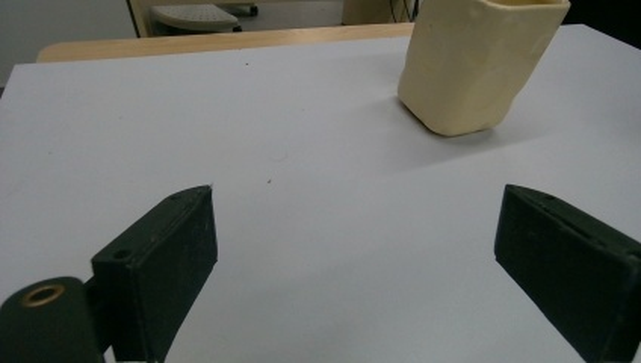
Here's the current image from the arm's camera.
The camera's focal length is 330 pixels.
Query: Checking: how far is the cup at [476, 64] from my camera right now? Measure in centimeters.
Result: Roughly 23.0 cm
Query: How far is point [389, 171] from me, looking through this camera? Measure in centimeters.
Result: Roughly 24.8 cm
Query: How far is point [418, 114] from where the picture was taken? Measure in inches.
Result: Roughly 11.4 in
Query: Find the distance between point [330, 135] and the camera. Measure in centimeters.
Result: Roughly 27.3 cm
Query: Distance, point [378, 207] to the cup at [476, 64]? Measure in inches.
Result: Roughly 4.9 in
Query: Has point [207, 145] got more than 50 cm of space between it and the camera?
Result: No
